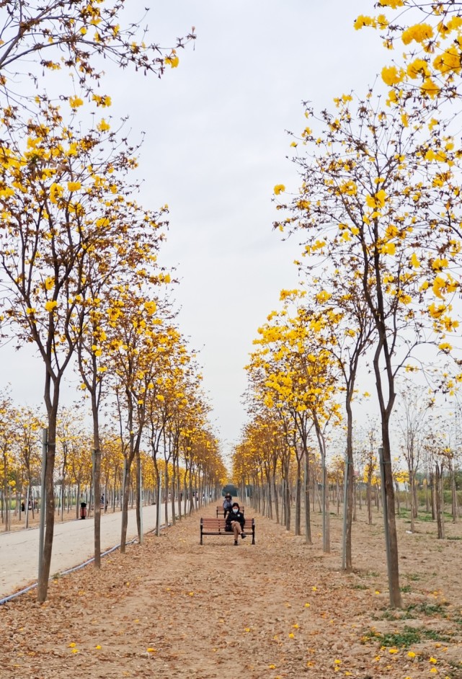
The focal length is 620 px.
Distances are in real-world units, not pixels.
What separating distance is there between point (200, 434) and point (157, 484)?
10.4 meters

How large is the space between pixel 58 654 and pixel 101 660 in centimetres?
52

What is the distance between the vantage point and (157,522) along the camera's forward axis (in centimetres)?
2280

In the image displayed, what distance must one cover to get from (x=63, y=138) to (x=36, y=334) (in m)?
3.03

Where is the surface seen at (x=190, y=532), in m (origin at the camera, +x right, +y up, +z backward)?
(-1.64, -7.84, -25.39)

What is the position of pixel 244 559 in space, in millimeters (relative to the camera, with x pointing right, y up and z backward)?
(344, -5527, -15680)

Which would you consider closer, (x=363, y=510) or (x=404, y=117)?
(x=404, y=117)

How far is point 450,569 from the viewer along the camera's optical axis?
13.3 m

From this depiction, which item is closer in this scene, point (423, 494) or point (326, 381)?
point (326, 381)

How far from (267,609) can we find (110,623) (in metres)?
2.38

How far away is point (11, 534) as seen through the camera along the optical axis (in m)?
27.3

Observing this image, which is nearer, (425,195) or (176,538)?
(425,195)

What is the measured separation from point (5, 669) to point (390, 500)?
5472mm

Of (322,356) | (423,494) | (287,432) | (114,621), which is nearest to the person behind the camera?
(114,621)

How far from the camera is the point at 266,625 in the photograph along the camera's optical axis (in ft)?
27.1

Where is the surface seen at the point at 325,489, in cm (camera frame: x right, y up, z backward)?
(237, -378, -1570)

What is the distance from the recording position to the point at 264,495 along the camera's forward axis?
3997 centimetres

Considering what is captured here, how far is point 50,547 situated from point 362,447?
27.4 metres

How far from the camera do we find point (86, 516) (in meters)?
43.9

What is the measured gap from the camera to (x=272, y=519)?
34.3 m

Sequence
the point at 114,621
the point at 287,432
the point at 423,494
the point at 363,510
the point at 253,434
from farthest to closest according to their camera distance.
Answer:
the point at 423,494, the point at 363,510, the point at 253,434, the point at 287,432, the point at 114,621

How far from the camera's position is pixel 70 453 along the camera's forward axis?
1618 inches

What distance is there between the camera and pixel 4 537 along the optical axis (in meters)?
25.6
